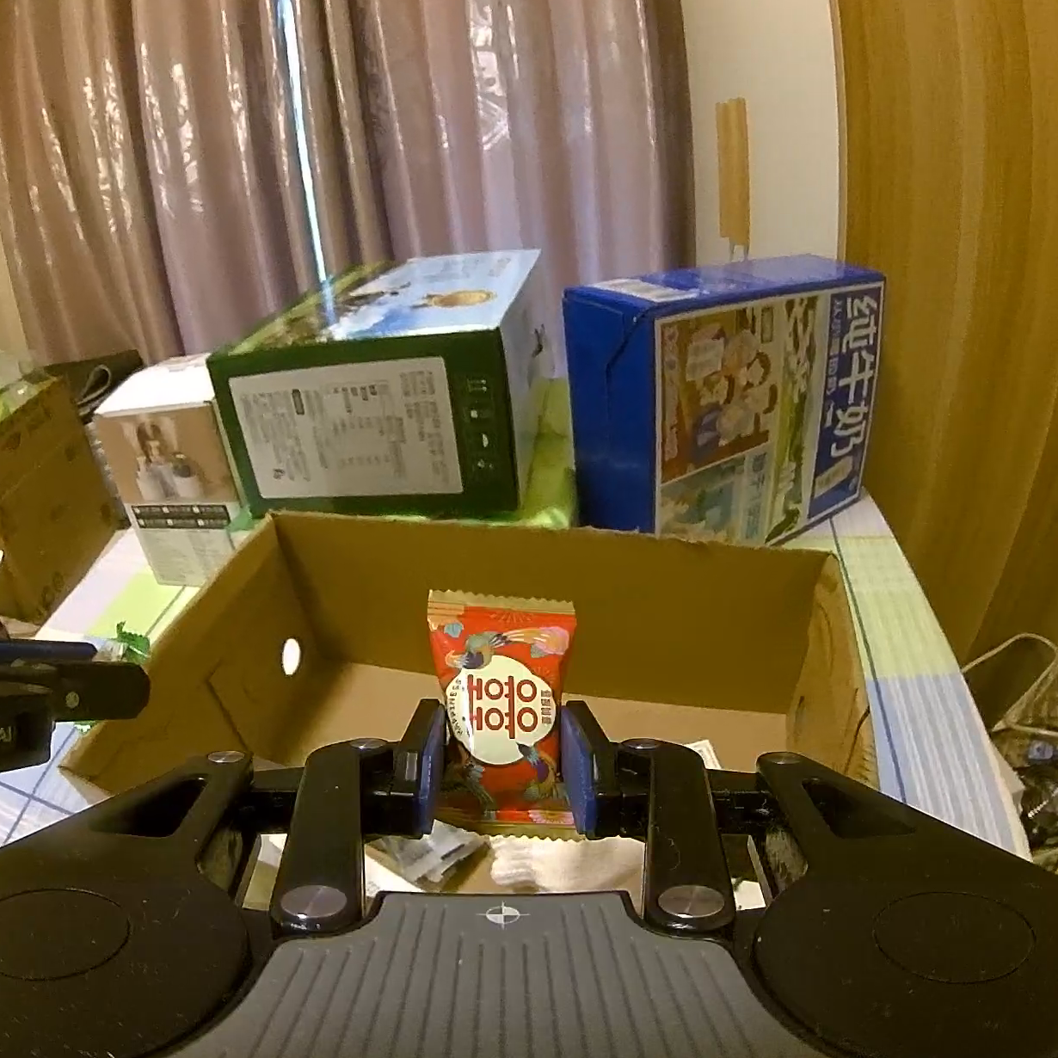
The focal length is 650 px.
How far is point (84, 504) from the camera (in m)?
1.222
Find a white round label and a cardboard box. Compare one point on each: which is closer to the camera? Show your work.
White round label: pixel (501, 705), depth: about 14.2 cm
Cardboard box: pixel (720, 387), depth: about 39.9 cm
Depths: 14.2 < 39.9
Closer to the camera: white round label
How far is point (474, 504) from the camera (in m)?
0.420
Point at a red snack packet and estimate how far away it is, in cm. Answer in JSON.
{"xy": [495, 651], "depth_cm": 15.1}
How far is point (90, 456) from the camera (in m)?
1.248
